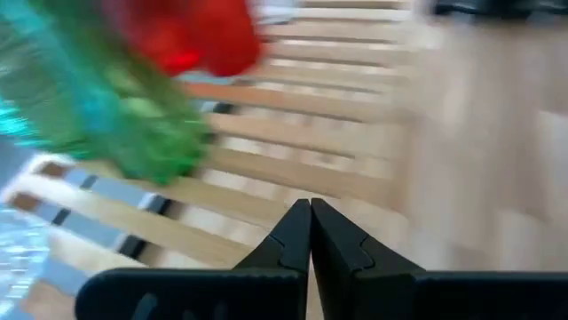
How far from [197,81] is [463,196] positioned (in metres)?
0.288

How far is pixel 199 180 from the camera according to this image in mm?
173

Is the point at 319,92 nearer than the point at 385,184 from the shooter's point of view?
Yes

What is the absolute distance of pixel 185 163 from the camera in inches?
6.88

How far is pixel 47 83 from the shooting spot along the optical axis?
14.6 cm

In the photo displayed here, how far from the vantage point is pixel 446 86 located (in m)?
0.392

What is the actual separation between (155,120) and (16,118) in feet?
0.245

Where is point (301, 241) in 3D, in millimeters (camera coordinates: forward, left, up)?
(70, -4, -19)

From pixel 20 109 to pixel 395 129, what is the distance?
0.358m

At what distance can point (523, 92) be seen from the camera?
362mm

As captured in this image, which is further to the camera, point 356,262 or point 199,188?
point 199,188

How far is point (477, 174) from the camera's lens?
314mm

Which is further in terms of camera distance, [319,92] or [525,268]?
[525,268]

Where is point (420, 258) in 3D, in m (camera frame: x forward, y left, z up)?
(0.278, -0.131, -0.093)

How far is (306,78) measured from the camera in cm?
20.6

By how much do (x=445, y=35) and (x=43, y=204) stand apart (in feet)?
1.776

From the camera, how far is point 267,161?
0.172m

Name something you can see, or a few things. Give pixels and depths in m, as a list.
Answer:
- red vase (191, 36): 0.216 m
- green vase (107, 107): 0.146 m
